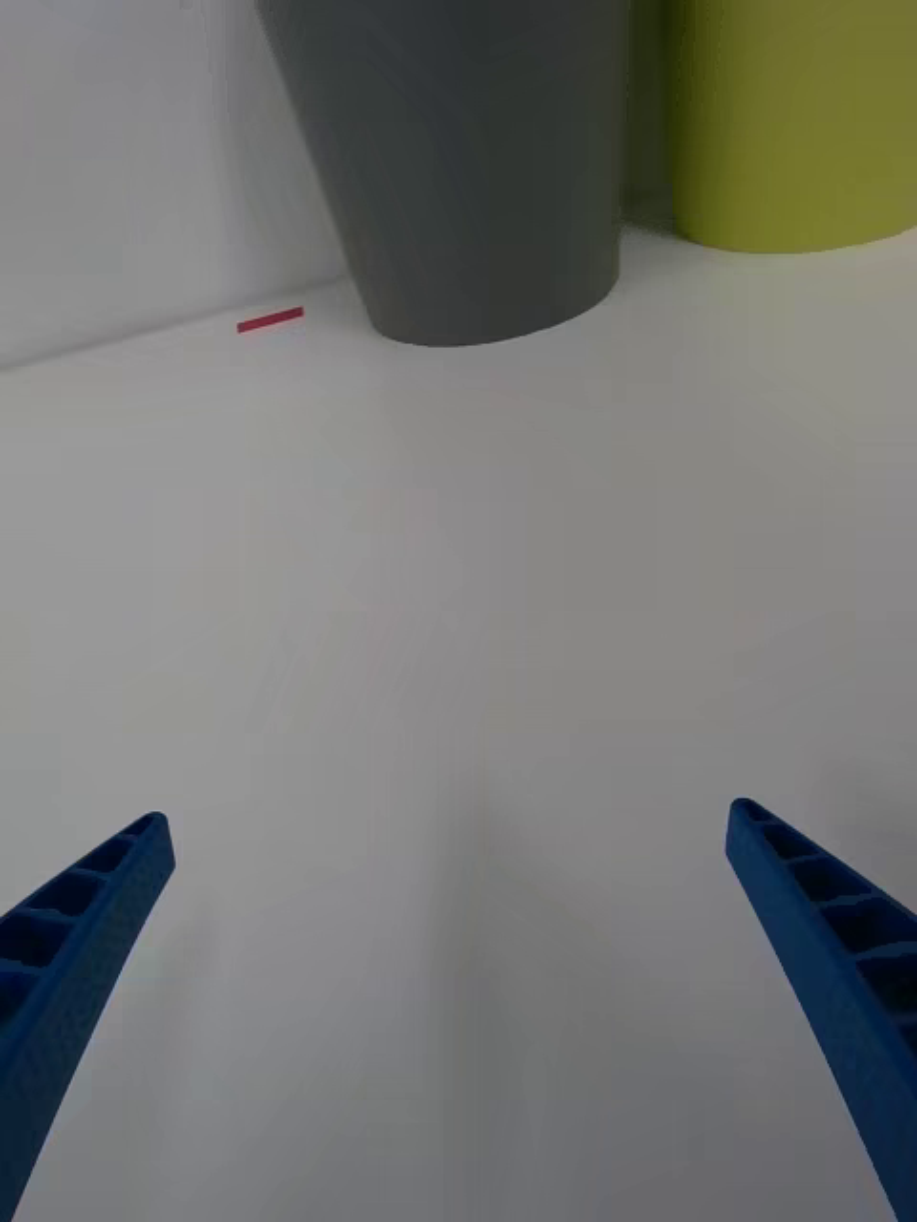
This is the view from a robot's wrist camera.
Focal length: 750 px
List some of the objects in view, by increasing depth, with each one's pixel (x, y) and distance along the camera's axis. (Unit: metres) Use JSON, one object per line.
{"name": "dark gray bin", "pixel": [467, 153], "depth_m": 0.344}
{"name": "yellow-green bin", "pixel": [793, 123], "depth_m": 0.384}
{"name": "red strip", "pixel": [291, 314], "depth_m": 0.504}

